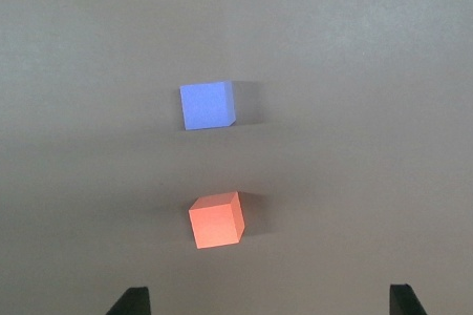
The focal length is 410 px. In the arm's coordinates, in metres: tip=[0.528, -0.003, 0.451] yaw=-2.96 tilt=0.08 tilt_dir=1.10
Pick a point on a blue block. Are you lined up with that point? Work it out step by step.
Blue block: at (207, 101)
Going straight down, the gripper lands at: (301, 129)
Error right in the picture ≈ -0.123 m
Error up in the picture ≈ 0.049 m
Picture right, in the arm's axes = (cos(yaw), sin(yaw)) = (cos(-2.96), sin(-2.96)) = (-0.984, -0.181)
Picture up, in the arm's axes = (-sin(yaw), cos(yaw)) = (0.181, -0.984)
Move = error right * picture right + error up * picture up = -0.123 * (-0.984, -0.181) + 0.049 * (0.181, -0.984) = (0.130, -0.026) m
Target = tip + move = (0.528, -0.003) + (0.130, -0.026) = (0.658, -0.029) m
Length of the move = sqrt(0.130^2 + (-0.026)^2) = 0.133 m
Lined up (within 0.02 m)? 0.133 >= 0.02, so no
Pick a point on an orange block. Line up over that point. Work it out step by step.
Orange block: at (216, 216)
Going straight down, the gripper lands at: (301, 129)
Error right in the picture ≈ -0.122 m
Error up in the picture ≈ -0.115 m
Picture right, in the arm's axes = (cos(yaw), sin(yaw)) = (cos(-2.96), sin(-2.96)) = (-0.984, -0.181)
Picture up, in the arm's axes = (-sin(yaw), cos(yaw)) = (0.181, -0.984)
Move = error right * picture right + error up * picture up = -0.122 * (-0.984, -0.181) + (-0.115) * (0.181, -0.984) = (0.099, 0.135) m
Target = tip + move = (0.528, -0.003) + (0.099, 0.135) = (0.627, 0.132) m
Length of the move = sqrt(0.099^2 + 0.135^2) = 0.167 m
Lined up before moving (within 0.02 m)? 0.167 >= 0.02, so no
